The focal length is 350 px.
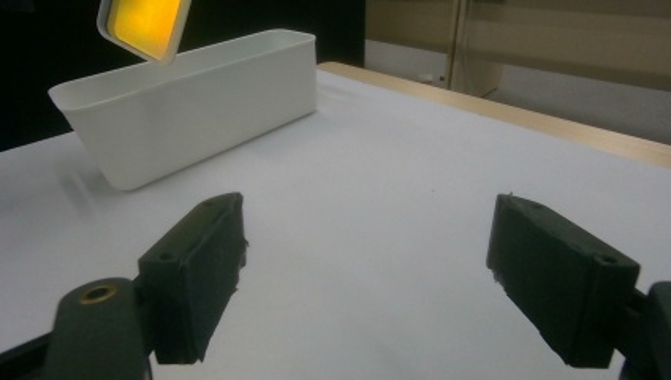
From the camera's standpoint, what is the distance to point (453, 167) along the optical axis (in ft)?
1.114

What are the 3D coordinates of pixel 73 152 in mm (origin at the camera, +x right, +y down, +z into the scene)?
(-317, -45, 415)

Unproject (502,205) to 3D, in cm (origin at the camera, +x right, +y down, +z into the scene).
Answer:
(4.5, 0.4, 9.2)

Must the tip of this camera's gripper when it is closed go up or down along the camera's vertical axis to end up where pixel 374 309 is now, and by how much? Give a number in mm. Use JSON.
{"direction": "down", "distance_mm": 70}

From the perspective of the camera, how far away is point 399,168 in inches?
13.57

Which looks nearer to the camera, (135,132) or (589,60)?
(135,132)

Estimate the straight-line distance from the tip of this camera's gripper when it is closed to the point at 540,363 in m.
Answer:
0.154

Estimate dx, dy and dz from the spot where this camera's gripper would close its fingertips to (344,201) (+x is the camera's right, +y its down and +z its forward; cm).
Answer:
(0.0, 0.4, 19.8)

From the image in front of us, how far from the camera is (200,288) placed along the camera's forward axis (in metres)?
0.069

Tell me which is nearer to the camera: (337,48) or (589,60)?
(337,48)

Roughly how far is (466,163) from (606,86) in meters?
2.354

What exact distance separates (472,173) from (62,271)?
357mm

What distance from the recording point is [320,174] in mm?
346

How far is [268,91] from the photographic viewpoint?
39.2 centimetres

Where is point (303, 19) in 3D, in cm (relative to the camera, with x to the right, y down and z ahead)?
(-9.3, -49.6, 99.9)

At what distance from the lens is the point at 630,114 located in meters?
1.756

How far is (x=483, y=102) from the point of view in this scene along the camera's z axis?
51.5 centimetres

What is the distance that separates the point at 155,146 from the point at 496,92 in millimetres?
2209

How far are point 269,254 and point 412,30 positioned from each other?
1759 millimetres

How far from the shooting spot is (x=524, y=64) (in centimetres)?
151.0

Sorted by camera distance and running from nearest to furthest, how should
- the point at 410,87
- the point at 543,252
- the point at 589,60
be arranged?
the point at 543,252 → the point at 410,87 → the point at 589,60

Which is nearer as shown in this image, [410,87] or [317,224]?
[317,224]

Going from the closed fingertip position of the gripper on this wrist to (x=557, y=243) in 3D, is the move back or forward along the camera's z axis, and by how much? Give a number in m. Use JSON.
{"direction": "back", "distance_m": 0.039}

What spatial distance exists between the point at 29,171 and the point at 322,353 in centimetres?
40.2

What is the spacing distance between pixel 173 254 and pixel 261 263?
0.654ft

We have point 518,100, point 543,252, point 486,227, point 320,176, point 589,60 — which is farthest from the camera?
point 518,100

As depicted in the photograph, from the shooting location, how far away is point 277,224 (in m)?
0.292
